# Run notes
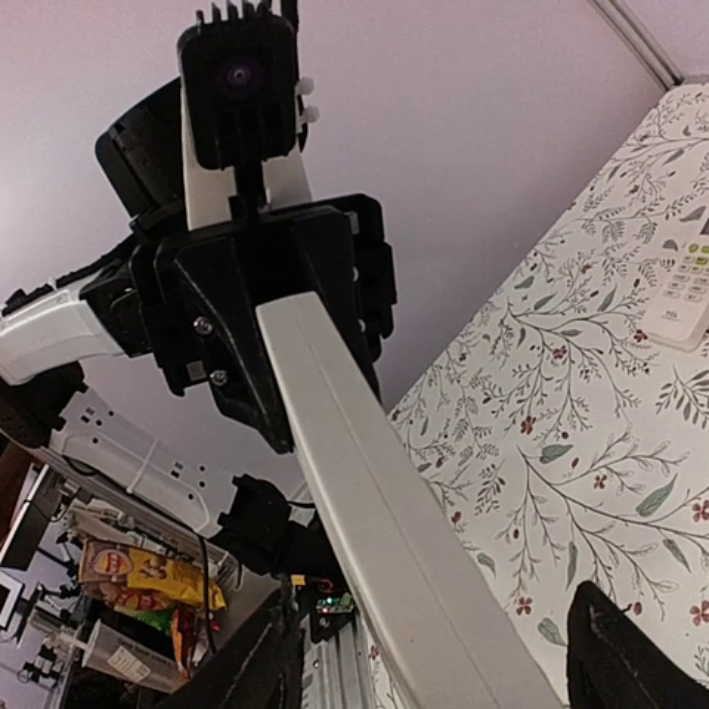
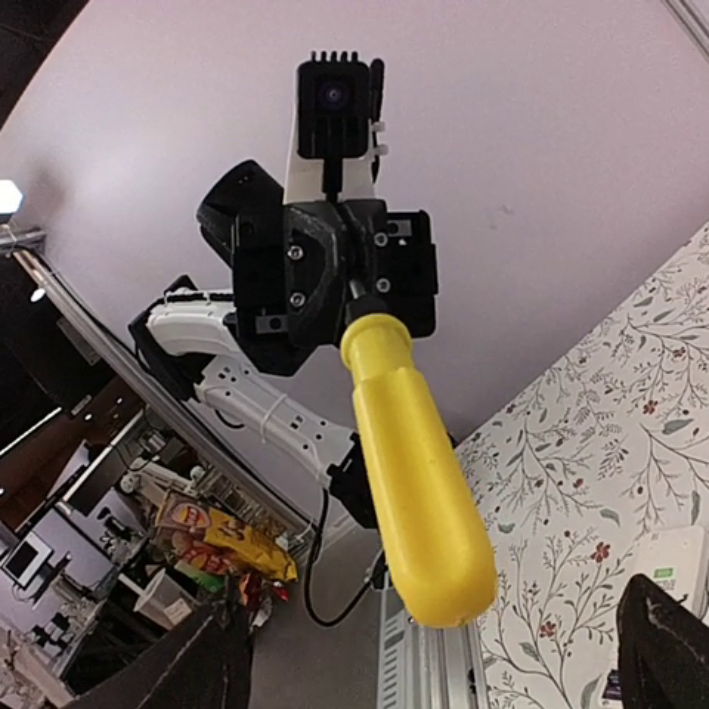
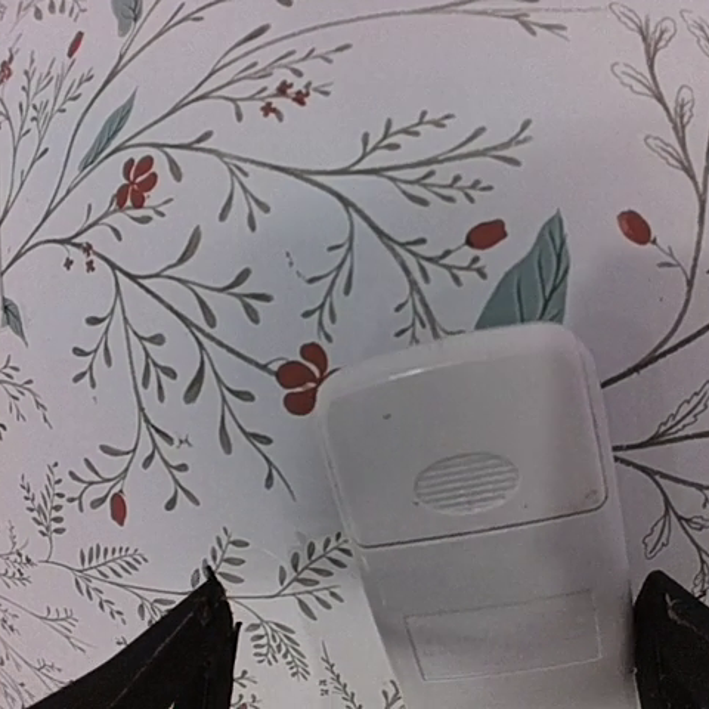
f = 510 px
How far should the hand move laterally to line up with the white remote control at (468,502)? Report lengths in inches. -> Best guess: 0.2 inches to the right.
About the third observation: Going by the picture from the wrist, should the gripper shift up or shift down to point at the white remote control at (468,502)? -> Needs to go up.
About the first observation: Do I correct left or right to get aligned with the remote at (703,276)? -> Hmm, right.
